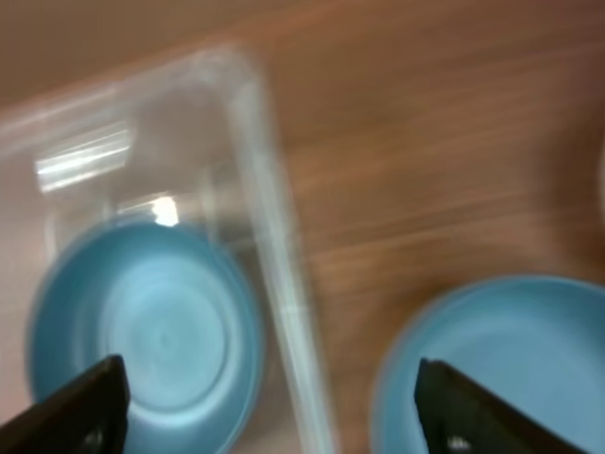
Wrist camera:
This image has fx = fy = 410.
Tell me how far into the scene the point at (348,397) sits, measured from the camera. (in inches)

13.0in

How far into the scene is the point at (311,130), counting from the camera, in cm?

37.3cm

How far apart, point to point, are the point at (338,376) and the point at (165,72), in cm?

33.8cm

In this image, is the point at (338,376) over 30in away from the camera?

no

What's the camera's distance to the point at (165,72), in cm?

41.4cm

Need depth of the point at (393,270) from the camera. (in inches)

13.4in

